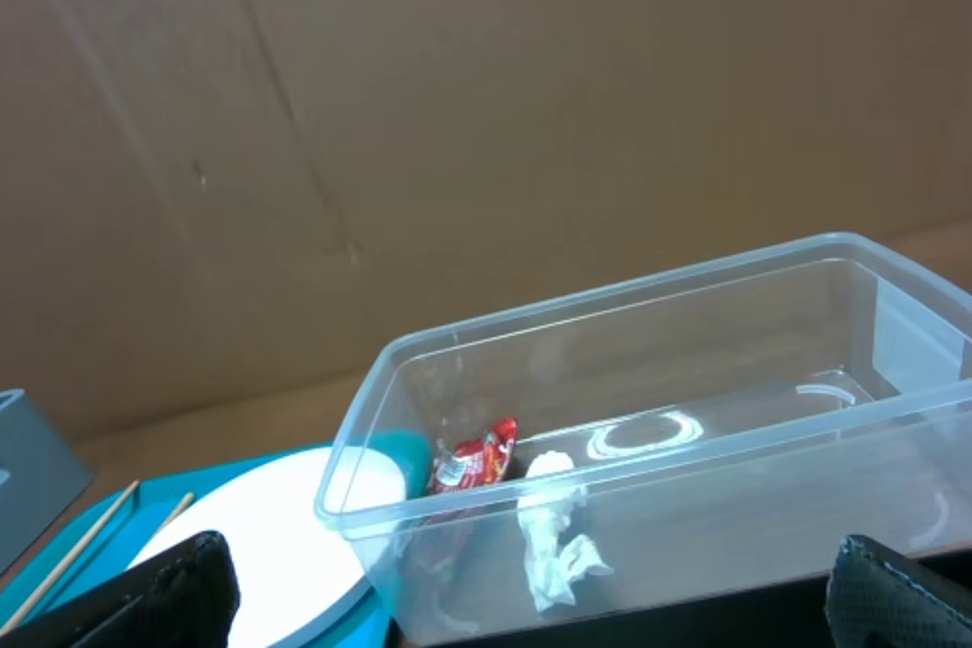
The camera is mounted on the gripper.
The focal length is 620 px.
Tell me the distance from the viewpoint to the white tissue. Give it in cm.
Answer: 28.9 cm
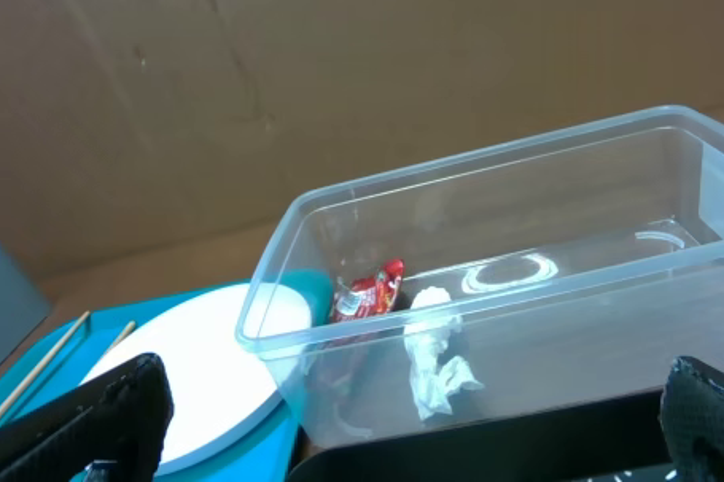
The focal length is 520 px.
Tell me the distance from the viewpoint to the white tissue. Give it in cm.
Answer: 28.9 cm
